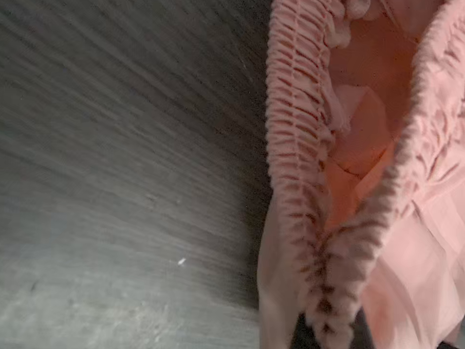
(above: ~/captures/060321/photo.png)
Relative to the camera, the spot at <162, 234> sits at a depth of 14 cm.
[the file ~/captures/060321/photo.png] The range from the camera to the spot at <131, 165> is 13 cm.
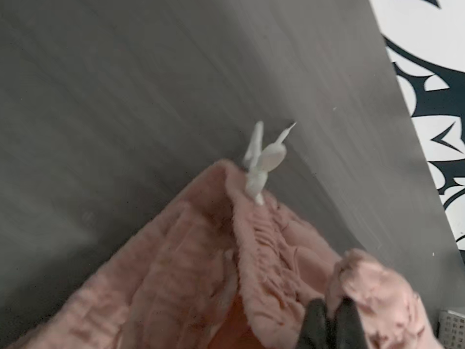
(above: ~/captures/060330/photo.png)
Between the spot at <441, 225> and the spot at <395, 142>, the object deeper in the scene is the spot at <441, 225>.
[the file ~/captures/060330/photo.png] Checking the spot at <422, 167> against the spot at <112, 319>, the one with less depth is the spot at <112, 319>.
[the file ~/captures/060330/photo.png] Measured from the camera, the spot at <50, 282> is 19 cm away.
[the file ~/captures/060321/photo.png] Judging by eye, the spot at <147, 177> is 13 cm from the camera.
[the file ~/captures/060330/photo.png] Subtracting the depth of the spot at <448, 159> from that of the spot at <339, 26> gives -22 cm.
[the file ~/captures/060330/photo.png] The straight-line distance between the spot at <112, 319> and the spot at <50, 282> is 3 cm.
